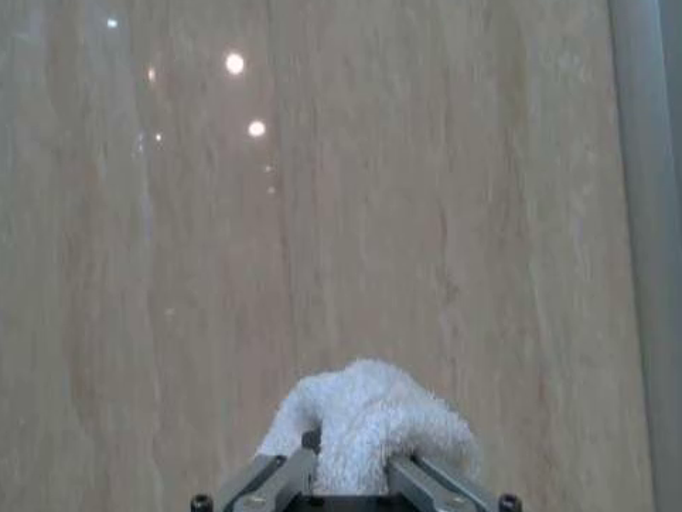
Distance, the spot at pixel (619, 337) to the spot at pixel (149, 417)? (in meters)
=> 0.292 meters
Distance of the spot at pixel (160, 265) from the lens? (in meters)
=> 0.278 meters
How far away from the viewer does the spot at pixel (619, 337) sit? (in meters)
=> 0.291 meters
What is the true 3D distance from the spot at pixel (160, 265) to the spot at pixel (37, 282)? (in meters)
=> 0.077 meters
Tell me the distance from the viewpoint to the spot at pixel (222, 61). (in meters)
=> 0.289 meters
